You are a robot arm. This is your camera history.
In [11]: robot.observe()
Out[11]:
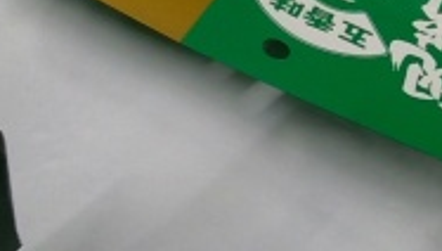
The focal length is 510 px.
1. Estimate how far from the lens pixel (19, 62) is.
approximately 146 millimetres
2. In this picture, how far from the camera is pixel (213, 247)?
approximately 132 millimetres
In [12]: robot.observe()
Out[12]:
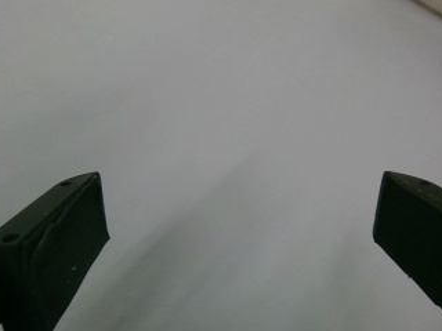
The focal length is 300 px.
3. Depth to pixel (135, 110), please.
approximately 173 millimetres
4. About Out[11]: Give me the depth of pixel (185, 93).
approximately 150 millimetres
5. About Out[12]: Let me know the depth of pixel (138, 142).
approximately 163 millimetres
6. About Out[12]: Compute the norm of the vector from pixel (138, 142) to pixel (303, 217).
approximately 97 millimetres
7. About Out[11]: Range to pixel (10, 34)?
approximately 150 millimetres
